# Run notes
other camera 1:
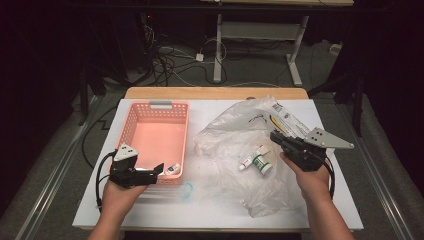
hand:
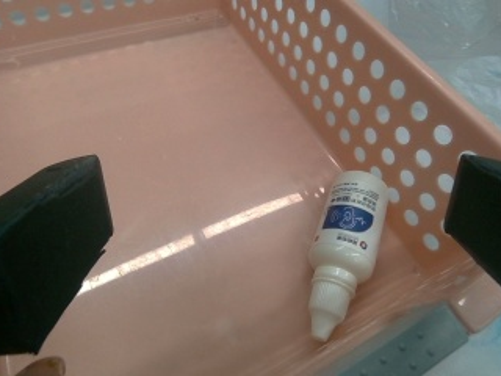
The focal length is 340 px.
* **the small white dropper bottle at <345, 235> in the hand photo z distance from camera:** 15.3 cm
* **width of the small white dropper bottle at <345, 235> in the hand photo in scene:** 2.9 cm
